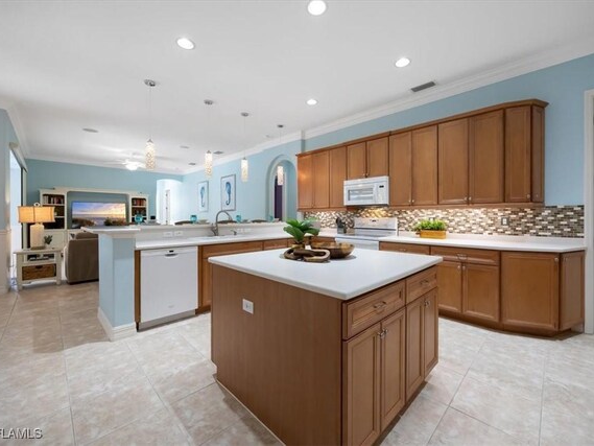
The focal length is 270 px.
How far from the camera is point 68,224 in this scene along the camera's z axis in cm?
812

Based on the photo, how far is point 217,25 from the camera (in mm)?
2414

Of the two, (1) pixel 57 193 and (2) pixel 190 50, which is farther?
(1) pixel 57 193

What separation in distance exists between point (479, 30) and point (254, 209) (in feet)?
17.6

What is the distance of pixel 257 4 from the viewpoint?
2.17 metres

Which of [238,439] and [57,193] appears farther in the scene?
[57,193]

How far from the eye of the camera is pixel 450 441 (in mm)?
1387

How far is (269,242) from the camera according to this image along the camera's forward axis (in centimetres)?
399

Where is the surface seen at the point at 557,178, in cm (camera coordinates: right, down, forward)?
(272, -47, 273)

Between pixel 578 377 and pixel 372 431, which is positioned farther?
pixel 578 377

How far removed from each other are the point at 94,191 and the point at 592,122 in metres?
10.9

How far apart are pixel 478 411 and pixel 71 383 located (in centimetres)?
271

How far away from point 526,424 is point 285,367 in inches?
55.8

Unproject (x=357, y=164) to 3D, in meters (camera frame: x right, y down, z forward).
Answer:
(0.98, -0.94, 4.30)

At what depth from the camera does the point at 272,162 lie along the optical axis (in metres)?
6.34

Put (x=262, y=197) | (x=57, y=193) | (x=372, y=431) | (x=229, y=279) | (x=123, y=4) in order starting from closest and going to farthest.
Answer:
(x=372, y=431), (x=229, y=279), (x=123, y=4), (x=262, y=197), (x=57, y=193)

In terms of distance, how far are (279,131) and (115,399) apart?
4.98 metres

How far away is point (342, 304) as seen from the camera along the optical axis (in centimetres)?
109

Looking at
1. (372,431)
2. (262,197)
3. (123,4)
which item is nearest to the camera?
(372,431)

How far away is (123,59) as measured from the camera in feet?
9.67

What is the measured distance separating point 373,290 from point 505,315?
88.7 inches

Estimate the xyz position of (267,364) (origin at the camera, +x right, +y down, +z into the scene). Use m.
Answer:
(-0.16, 0.77, 1.47)

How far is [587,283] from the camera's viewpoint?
2592mm
